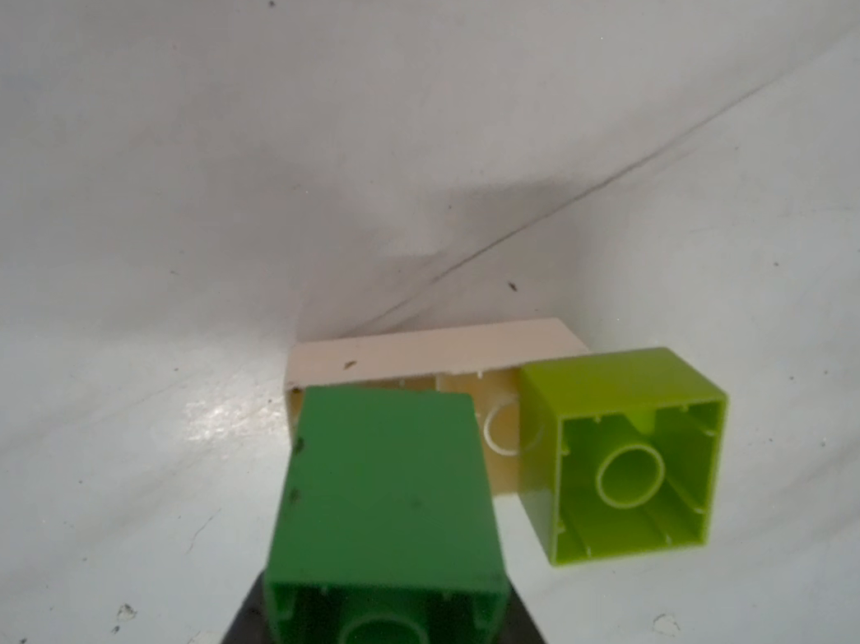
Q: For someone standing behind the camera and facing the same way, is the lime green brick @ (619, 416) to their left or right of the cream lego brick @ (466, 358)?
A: Right
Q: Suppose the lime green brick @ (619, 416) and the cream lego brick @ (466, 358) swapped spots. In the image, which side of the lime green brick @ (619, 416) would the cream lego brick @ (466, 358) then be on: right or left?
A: Right
